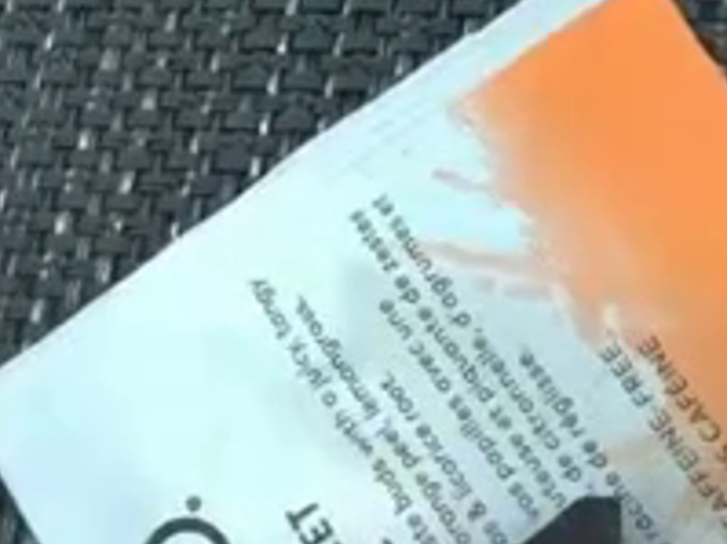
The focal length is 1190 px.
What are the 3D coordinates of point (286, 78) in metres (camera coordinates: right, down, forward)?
(-0.008, -0.022, 0.142)

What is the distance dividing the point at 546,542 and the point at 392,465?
32 mm

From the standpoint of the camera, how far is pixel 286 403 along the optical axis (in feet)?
0.418

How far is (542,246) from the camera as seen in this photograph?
12.5 centimetres

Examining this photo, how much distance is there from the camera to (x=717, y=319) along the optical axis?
117 mm

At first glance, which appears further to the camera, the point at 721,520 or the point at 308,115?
the point at 308,115

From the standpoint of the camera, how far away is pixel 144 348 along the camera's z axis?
134mm

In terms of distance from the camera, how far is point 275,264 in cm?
13.3

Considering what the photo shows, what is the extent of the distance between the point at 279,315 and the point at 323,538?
25 mm

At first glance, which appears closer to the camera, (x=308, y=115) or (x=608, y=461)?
(x=608, y=461)

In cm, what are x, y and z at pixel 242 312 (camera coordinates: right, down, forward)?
(-1.2, 0.5, 13.2)

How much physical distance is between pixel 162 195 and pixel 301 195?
0.65 inches

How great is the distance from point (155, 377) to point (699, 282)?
0.059 metres

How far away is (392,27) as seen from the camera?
0.141 metres

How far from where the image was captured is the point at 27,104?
15.1cm

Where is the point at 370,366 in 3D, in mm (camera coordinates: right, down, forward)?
(1, 10, 126)

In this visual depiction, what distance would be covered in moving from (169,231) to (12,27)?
35mm

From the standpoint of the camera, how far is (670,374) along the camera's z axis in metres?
0.116

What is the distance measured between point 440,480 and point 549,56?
0.049 m

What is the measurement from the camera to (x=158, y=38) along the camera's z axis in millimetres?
149
